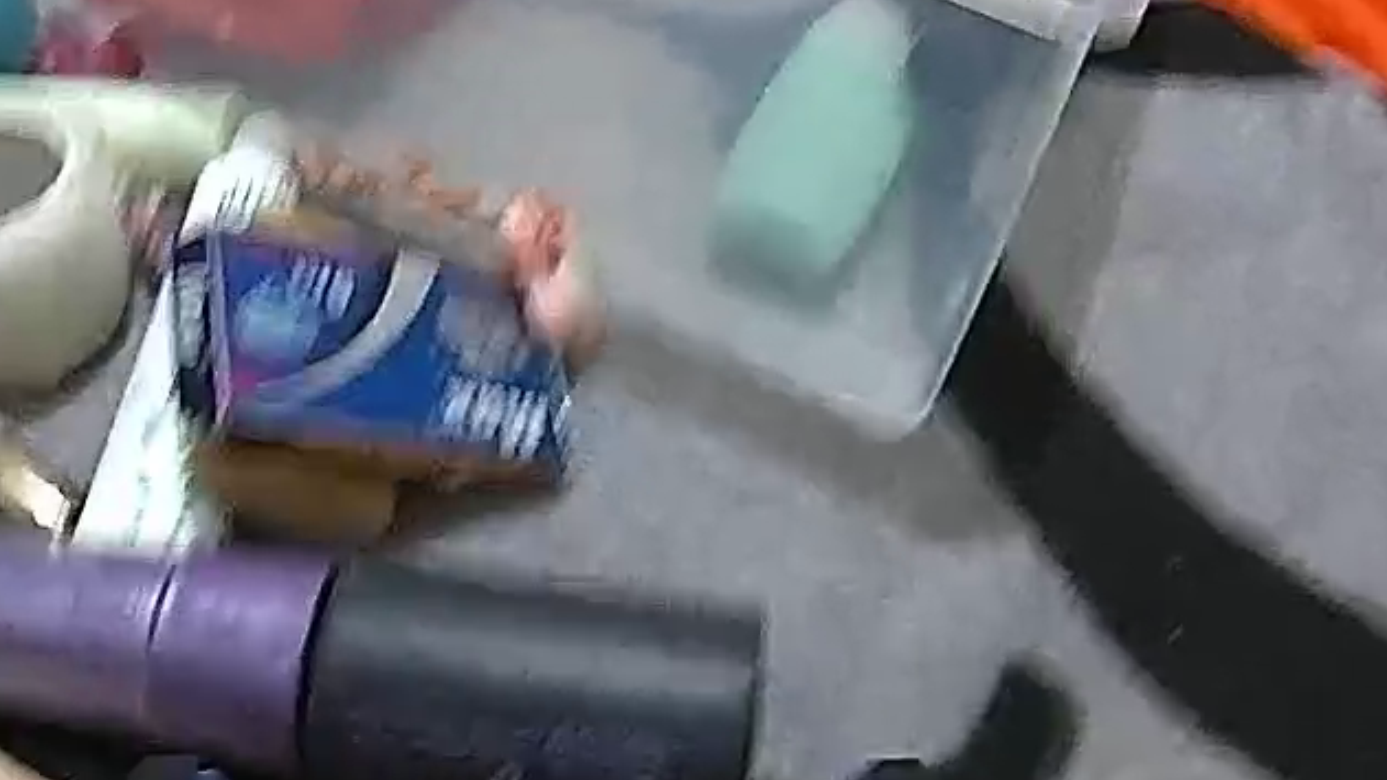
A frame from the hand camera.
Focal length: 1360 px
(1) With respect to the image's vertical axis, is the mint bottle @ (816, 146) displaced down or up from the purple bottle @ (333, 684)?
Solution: up
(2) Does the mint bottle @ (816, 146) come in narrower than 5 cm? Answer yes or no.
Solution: yes
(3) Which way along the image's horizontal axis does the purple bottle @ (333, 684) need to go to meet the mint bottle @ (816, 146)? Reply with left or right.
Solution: right
